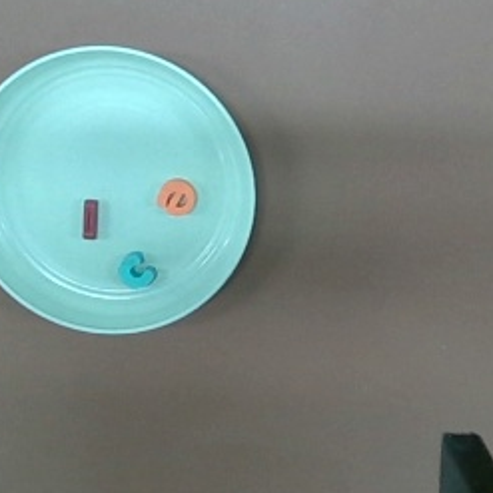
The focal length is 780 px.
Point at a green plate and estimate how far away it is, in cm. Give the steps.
Pixel: (104, 124)
Endpoints: (106, 46), (106, 332)
Apparent size = 332 - 46 = 286 px
Real size: about 19.6 cm
Depth = focal length * real size / apparent size = 780 * 19.6 / 286 = 53.5 cm
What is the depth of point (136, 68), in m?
0.512
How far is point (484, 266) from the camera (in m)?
0.548
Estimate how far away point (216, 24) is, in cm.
51.7
